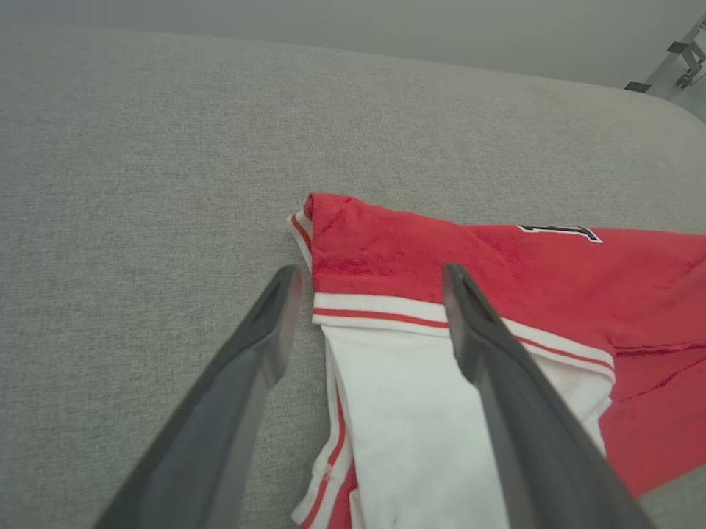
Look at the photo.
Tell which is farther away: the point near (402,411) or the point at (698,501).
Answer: The point at (698,501).
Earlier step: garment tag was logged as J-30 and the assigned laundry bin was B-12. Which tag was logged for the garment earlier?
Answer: The garment's tag was logged as J-30.
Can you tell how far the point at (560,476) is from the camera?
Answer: About 2.1 in.
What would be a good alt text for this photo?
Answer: A two-fingered gripper hovers over a crumpled piece of sports-style clothing on a grey surface.
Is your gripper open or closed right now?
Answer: It is open.
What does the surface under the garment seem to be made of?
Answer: It seems to be covered in a woven fabric.
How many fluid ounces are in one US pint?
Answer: 16 fluid ounces
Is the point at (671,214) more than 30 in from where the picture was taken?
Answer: No.
